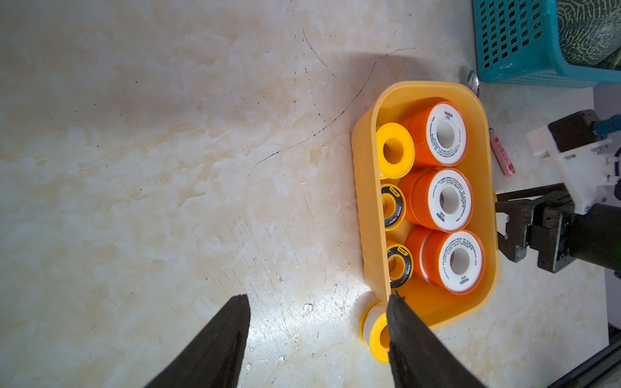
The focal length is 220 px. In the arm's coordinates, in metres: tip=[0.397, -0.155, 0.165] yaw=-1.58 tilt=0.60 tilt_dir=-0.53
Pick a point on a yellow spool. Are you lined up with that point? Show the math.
Yellow spool: at (395, 144)
Where the gripper would land if lowered straight down: (268, 243)
Gap right in the image ~ 0.136 m
Gap up in the image ~ 0.102 m
Image right, in the arm's axes = (cos(yaw), sin(yaw)) = (cos(-1.58), sin(-1.58)) = (-0.009, -1.000)
Image up, in the arm's axes = (-sin(yaw), cos(yaw)) = (1.000, -0.009)
Move = gap right * image right + gap up * image up = 0.136 * (-0.009, -1.000) + 0.102 * (1.000, -0.009) = (0.101, -0.137) m
Target = tip + move = (0.397, -0.155) + (0.101, -0.137) = (0.498, -0.292) m
Distance to move = sqrt(0.101**2 + (-0.137)**2) = 0.170 m
Lined up (within 0.02 m)? 0.170 >= 0.02, so no
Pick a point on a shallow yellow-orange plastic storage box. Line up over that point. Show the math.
Shallow yellow-orange plastic storage box: at (438, 306)
Where the gripper would land if lowered straight down: (268, 243)
Gap right in the image ~ 0.194 m
Gap up in the image ~ -0.073 m
Image right, in the arm's axes = (cos(yaw), sin(yaw)) = (cos(-1.58), sin(-1.58)) = (-0.009, -1.000)
Image up, in the arm's axes = (-sin(yaw), cos(yaw)) = (1.000, -0.009)
Move = gap right * image right + gap up * image up = 0.194 * (-0.009, -1.000) + (-0.073) * (1.000, -0.009) = (-0.075, -0.193) m
Target = tip + move = (0.397, -0.155) + (-0.075, -0.193) = (0.322, -0.348) m
Distance to move = sqrt((-0.075)**2 + (-0.193)**2) = 0.207 m
Lined up to begin with (within 0.02 m)? 0.207 >= 0.02, so no
